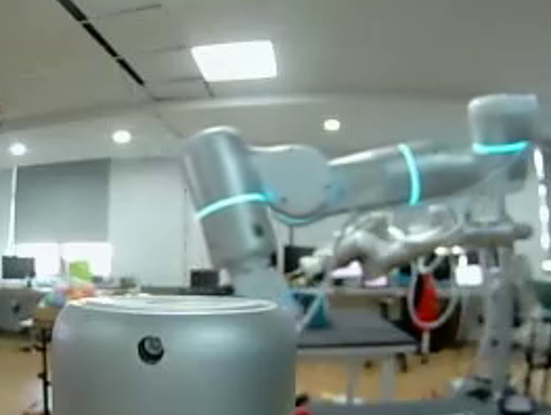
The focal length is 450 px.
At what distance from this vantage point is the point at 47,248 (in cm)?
497.6

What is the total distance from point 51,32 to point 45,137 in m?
2.10

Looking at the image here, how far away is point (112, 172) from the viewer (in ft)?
16.83

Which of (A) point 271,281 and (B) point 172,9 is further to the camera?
(B) point 172,9

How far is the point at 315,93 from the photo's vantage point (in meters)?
4.11

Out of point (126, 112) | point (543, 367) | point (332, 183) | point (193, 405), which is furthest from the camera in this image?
point (126, 112)

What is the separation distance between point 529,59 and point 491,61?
14.28 inches

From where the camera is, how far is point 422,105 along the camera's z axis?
427.0cm

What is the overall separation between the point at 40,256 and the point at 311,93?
12.357 feet

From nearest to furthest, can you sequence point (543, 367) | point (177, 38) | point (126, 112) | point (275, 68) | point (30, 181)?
point (543, 367), point (177, 38), point (275, 68), point (126, 112), point (30, 181)

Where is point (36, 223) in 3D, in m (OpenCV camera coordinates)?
(-2.994, 0.174, 5.031)

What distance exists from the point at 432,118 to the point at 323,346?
3.69 meters

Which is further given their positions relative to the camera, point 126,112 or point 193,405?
point 126,112

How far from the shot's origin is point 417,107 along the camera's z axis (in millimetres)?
4329

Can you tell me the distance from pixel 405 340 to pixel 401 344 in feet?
0.12

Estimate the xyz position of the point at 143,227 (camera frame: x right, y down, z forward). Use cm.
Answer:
(-153.3, 22.9, 501.8)

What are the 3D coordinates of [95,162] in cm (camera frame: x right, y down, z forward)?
(-220.1, -58.1, 515.1)

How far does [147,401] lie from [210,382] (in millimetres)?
11

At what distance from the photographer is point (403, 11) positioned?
2731mm

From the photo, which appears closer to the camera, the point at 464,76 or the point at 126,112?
the point at 464,76

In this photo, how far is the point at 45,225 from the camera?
502.7cm

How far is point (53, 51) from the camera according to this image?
2.87 m

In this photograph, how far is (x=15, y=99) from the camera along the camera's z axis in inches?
140.03
